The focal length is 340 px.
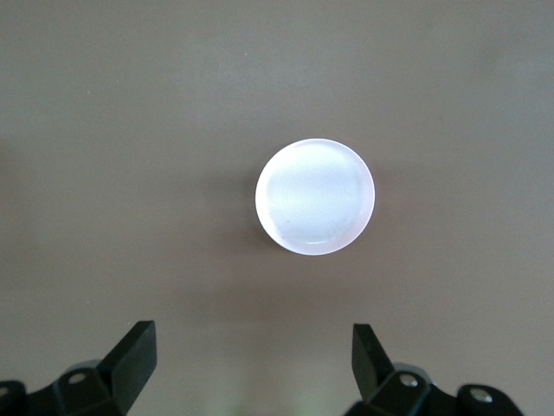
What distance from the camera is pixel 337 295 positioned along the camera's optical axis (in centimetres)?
58.0

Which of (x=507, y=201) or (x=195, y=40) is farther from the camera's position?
(x=507, y=201)

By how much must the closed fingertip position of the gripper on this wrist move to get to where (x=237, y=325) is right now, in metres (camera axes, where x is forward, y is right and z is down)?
(0.428, -0.063, 0.145)

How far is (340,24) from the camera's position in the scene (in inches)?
18.93

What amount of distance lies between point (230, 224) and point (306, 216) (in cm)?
12.5

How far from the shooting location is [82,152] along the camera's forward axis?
0.520 metres

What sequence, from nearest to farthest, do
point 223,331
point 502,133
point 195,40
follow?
point 195,40 → point 502,133 → point 223,331

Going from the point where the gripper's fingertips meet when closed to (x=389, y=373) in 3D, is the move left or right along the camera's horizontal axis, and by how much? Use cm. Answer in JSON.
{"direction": "right", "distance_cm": 4.8}

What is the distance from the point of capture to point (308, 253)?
0.542 meters

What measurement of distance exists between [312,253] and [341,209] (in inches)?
3.33

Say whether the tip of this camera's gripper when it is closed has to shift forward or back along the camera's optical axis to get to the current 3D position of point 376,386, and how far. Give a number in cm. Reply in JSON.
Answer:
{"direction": "back", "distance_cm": 5.1}

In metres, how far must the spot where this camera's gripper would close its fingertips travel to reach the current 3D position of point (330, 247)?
0.392

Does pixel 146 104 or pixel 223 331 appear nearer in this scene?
pixel 146 104

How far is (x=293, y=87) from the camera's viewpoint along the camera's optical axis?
50.1 cm

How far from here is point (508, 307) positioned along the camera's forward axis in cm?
58.6

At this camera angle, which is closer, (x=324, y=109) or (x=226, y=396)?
(x=324, y=109)

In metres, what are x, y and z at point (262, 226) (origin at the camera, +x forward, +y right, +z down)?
(0.551, -0.027, 0.028)

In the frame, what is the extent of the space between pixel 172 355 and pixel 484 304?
0.564 metres

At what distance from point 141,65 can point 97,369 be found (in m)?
0.484

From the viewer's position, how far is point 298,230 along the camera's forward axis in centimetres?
54.5

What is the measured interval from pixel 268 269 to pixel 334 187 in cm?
17.5

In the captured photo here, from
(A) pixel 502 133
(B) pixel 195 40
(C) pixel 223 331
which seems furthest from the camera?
(C) pixel 223 331

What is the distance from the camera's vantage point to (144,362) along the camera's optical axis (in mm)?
137

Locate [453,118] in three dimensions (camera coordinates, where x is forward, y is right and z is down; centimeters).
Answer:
(51.2, 26.8, -14.0)

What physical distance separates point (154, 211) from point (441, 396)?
0.510 m

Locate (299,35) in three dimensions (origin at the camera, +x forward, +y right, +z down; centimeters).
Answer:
(48.4, 2.9, -25.2)

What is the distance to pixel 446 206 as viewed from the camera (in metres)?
0.545
